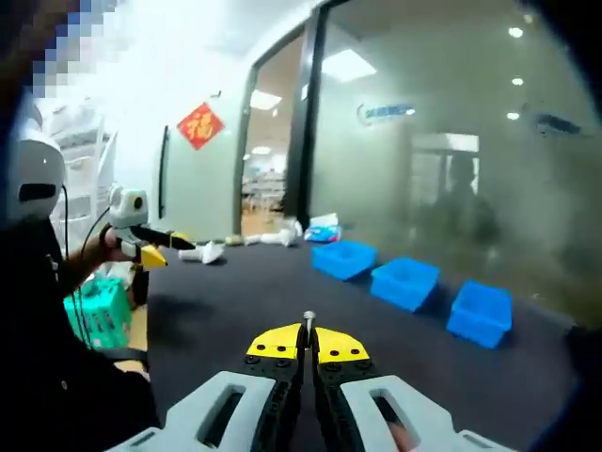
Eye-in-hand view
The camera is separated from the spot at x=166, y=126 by 118.5 centimetres.
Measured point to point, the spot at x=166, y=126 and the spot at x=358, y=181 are 164.5 centimetres apart.
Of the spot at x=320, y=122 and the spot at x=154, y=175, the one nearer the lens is the spot at x=320, y=122.
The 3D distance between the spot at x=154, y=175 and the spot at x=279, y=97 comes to 122.0 centimetres.
